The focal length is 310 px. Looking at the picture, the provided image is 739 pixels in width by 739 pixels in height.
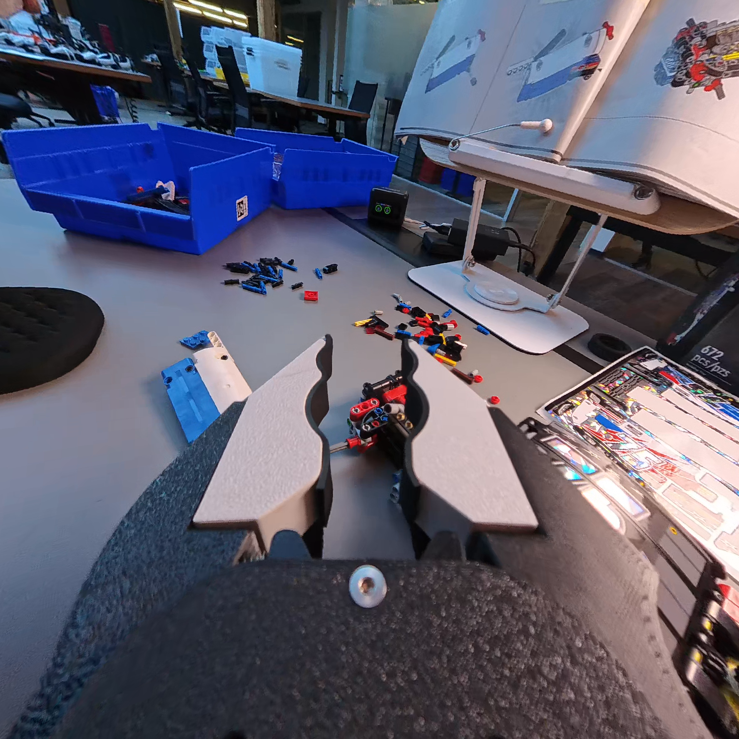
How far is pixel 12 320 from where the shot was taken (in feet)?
0.795

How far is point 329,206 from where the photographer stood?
669mm

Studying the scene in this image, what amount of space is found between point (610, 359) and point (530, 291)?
0.520ft

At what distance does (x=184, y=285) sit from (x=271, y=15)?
591.7 cm

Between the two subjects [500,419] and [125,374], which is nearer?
[500,419]

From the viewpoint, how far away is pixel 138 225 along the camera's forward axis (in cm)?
37.9

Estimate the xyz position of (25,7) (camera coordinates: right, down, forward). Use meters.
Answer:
(-0.375, -0.395, 0.338)

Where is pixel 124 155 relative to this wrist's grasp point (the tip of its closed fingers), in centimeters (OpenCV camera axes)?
(-38.3, -32.0, 33.2)

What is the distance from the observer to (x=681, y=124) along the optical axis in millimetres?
239

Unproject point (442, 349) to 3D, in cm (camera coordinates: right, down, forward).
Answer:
(7.7, -2.1, 32.5)

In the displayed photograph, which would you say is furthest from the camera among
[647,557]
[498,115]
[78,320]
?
[498,115]

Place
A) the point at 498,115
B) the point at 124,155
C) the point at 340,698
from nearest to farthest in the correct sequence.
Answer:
1. the point at 340,698
2. the point at 498,115
3. the point at 124,155

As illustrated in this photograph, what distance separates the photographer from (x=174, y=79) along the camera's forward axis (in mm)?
4212

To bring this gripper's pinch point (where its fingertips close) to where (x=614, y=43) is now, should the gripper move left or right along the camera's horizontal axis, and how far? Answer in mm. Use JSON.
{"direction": "right", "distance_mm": 207}

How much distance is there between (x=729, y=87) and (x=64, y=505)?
51.8 centimetres

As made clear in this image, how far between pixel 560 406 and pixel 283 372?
10.52 inches

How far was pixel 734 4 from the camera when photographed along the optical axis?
226mm

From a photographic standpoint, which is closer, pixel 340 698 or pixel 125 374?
pixel 340 698

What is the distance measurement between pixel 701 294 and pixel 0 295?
0.709 metres

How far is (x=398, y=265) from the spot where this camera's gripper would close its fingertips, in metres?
0.369

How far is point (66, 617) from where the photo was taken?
0.136m

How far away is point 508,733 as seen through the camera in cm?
3.7

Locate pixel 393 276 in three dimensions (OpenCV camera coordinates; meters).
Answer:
(0.035, -0.136, 0.455)

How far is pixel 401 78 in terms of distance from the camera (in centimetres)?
446.1

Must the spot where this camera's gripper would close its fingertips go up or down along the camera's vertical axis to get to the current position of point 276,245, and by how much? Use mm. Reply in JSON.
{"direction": "up", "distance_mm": 175}

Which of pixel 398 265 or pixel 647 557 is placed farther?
pixel 398 265

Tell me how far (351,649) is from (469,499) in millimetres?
36
